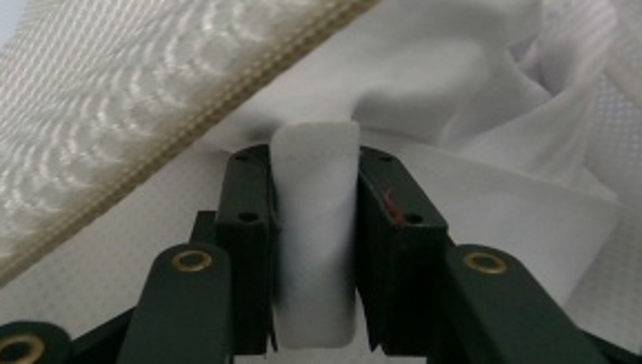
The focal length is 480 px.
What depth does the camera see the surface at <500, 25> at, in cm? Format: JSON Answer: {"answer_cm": 13.8}
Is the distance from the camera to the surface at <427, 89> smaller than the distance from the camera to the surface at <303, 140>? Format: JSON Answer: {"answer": false}
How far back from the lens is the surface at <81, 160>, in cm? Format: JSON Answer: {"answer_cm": 8.7}
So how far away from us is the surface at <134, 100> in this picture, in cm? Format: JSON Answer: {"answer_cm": 8.5}
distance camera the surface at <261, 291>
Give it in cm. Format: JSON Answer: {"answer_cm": 7.8}
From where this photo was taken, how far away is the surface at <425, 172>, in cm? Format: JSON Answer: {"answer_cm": 13.4}
